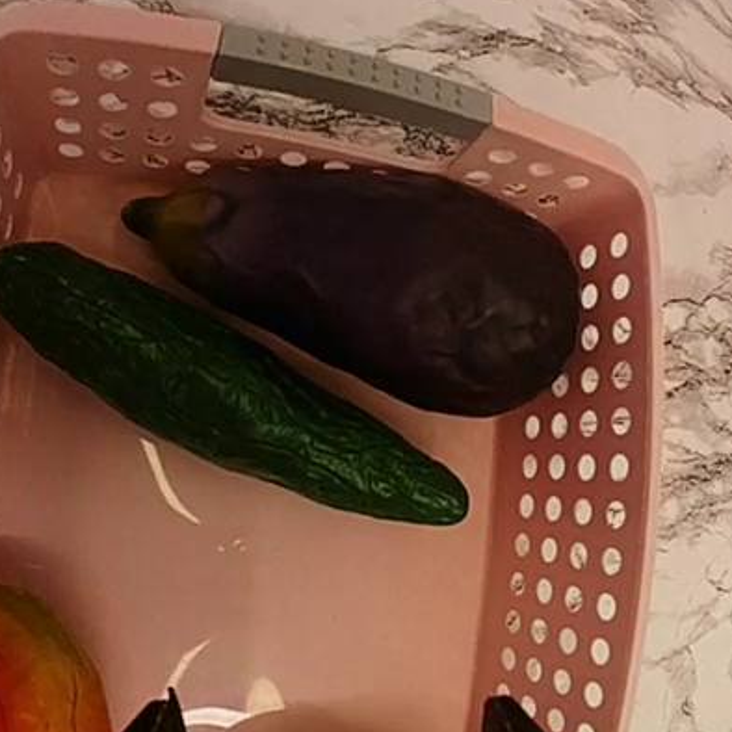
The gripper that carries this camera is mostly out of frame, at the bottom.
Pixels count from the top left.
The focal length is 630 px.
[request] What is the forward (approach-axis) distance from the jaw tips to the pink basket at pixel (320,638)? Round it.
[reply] Approximately 10cm.
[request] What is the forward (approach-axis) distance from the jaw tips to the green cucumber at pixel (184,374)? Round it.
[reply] Approximately 10cm.
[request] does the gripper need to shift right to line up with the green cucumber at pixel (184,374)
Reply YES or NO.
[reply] NO.
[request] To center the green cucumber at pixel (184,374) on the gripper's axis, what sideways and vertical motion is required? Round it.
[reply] 4cm left, then 2cm up.
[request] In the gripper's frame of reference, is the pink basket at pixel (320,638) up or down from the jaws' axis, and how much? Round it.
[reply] 8cm down.
